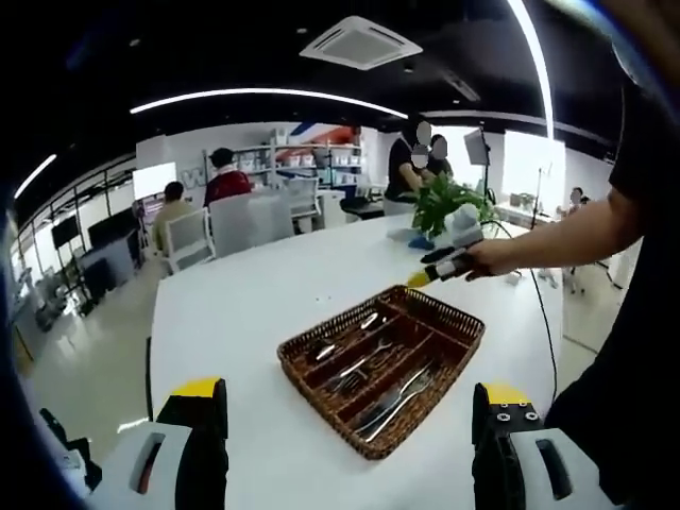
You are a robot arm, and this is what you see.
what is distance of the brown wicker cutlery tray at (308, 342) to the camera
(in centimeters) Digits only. 41.7
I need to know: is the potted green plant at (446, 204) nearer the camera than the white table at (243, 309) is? No.
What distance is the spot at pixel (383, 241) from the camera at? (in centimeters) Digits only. 102.0
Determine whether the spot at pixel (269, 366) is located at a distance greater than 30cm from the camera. Yes.
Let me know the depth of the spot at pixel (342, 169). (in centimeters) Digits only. 501.1
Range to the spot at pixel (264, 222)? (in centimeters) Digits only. 113.2
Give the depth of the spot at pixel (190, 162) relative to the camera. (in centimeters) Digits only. 312.4
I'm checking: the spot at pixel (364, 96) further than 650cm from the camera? No.
